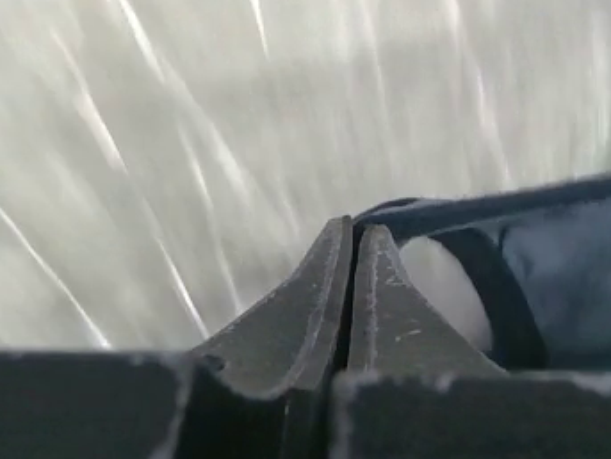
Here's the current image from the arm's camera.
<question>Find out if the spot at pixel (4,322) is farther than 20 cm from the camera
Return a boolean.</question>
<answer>True</answer>
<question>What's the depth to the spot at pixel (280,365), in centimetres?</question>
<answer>7.8 cm</answer>
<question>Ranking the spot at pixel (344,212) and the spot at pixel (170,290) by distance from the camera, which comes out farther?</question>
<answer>The spot at pixel (344,212)</answer>
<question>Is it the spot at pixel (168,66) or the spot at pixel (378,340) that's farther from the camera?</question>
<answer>The spot at pixel (168,66)</answer>
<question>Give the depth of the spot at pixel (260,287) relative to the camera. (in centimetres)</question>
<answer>33.2 cm</answer>
